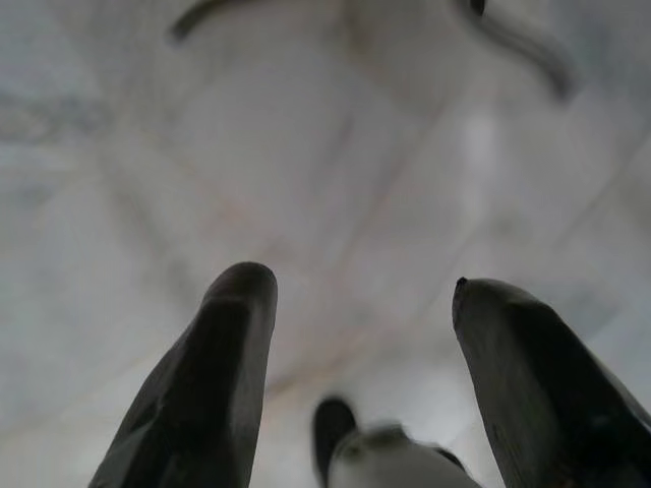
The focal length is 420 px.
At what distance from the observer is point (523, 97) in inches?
32.48

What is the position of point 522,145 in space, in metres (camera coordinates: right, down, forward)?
(0.373, -0.187, 0.791)

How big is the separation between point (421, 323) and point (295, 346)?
0.200m

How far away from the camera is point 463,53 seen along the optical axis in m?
0.839

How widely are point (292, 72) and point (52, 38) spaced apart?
0.423 meters

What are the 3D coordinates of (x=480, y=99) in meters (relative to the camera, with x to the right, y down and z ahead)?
(0.301, -0.286, 0.815)

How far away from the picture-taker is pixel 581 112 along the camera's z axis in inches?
32.89

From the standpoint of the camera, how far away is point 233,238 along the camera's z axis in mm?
641

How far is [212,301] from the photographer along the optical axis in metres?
0.076

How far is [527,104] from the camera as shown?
823 millimetres

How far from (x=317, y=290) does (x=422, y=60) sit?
0.529 metres

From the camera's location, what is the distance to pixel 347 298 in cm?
64.3

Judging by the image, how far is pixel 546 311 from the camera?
7.5cm

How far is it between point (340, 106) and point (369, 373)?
48.7 cm

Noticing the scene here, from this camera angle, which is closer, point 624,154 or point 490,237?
point 490,237

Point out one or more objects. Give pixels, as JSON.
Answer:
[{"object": "floor", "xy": [305, 154]}]

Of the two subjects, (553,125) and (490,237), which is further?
(553,125)

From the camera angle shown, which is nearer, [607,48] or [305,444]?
[305,444]
